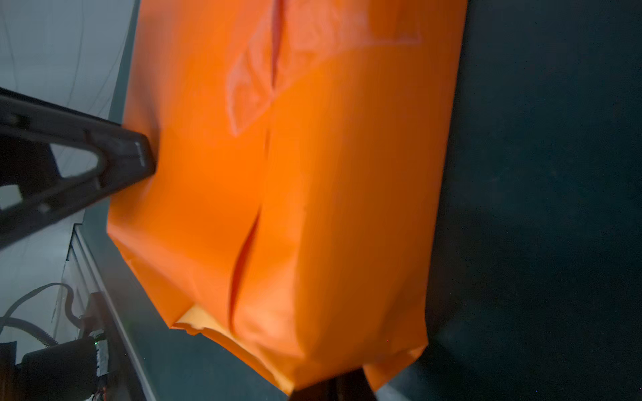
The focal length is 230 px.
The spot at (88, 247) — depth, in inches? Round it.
15 in
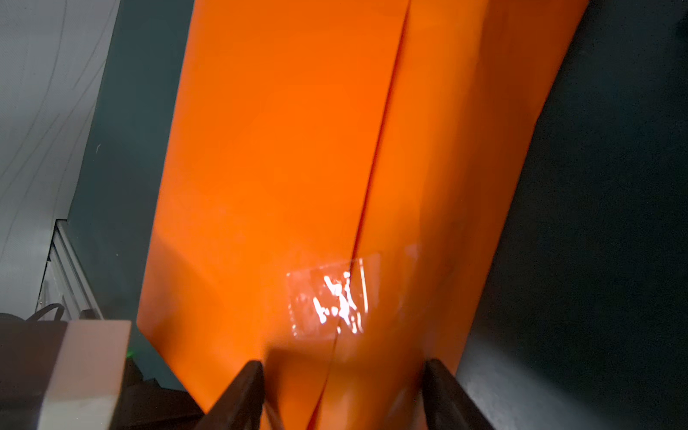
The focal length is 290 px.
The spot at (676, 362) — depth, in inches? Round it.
4 in
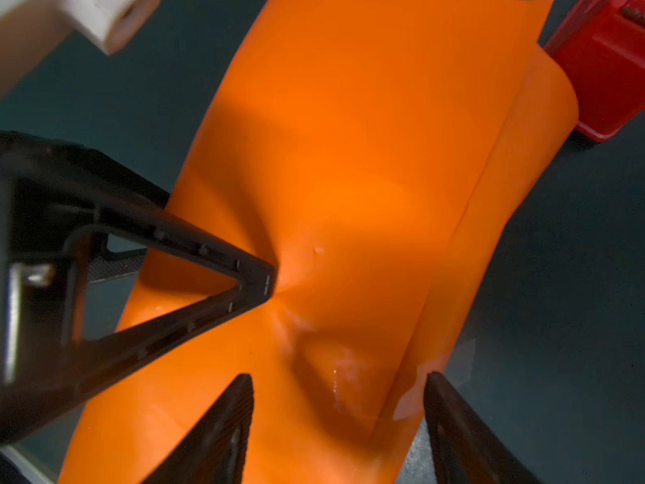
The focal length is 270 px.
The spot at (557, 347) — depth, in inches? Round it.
6 in
